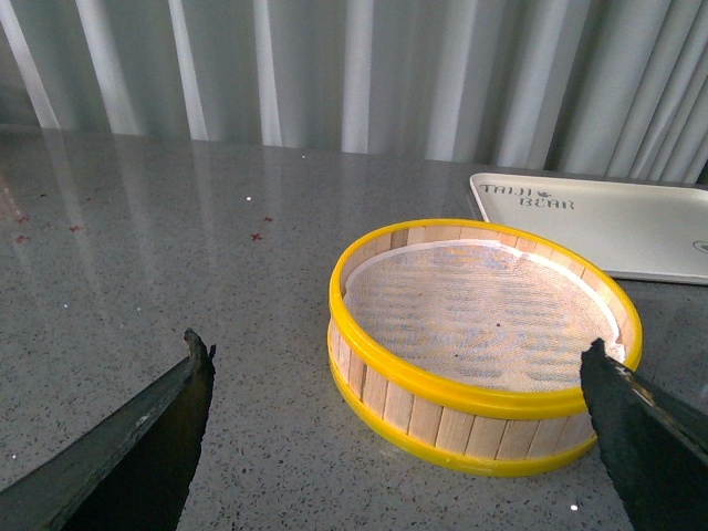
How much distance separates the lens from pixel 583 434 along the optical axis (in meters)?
0.262

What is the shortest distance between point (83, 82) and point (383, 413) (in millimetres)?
857

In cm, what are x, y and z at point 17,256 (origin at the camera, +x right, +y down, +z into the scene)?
(-34.6, -1.7, 45.0)

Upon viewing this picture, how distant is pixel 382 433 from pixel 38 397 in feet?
0.777

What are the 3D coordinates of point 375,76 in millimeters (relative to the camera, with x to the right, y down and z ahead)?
(36, -310, 698)

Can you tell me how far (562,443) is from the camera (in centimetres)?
25.8

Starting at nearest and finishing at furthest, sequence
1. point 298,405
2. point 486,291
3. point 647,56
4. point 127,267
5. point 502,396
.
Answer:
point 502,396
point 298,405
point 486,291
point 127,267
point 647,56

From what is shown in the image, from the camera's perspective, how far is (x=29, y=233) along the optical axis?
1.609ft

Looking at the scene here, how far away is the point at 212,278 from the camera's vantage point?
432 mm

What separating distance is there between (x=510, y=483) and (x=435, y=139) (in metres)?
0.619

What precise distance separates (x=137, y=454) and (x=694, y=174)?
36.31 inches

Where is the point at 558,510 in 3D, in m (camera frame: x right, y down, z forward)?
(0.117, 0.136, 0.250)

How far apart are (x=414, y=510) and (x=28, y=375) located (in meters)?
0.286

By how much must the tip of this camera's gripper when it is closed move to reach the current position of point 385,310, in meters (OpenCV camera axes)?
(0.017, 0.009, 0.255)

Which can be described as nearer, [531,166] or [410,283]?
[410,283]

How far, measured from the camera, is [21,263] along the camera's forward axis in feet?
1.440

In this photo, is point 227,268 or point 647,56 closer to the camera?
point 227,268

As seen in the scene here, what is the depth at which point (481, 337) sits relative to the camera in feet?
1.101

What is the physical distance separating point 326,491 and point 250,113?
0.694 meters

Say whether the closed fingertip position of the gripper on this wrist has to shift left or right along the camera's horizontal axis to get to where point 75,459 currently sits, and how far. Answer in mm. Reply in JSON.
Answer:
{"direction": "left", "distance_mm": 50}

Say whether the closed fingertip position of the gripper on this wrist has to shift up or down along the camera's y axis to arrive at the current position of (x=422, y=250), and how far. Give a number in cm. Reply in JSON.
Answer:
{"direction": "up", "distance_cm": 4.2}

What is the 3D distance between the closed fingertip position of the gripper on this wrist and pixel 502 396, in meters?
0.159

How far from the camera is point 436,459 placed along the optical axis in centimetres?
26.8

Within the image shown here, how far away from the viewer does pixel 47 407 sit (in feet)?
0.966

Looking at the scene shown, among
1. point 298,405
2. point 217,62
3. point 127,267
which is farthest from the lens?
point 217,62

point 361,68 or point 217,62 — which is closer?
point 361,68

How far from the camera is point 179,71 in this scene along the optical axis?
29.76 inches
